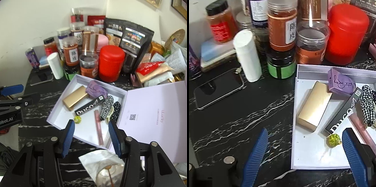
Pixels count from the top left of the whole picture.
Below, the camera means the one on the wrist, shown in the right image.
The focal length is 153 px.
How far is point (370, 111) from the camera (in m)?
0.315
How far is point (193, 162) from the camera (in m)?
0.487
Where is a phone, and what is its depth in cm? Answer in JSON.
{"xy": [218, 91], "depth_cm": 35.6}
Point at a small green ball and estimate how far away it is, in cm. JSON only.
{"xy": [333, 140], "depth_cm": 29.5}
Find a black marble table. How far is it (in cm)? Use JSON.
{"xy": [234, 120], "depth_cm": 32.7}
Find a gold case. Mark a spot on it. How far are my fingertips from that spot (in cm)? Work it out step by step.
Where the fingertips would meet: at (303, 129), depth ≈ 13.1 cm
Gold case: at (315, 107), depth ≈ 31.2 cm
Forward = object depth − fingertip depth = 31.2 − 13.1 = 18.1 cm
Right of the fingertips ≈ 2.5 cm
Down from the fingertips ≈ 0.1 cm
Straight-line distance = √(forward² + right² + down²) = √(18.1² + 2.5² + 0.1²) = 18.3 cm
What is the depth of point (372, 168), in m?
0.069
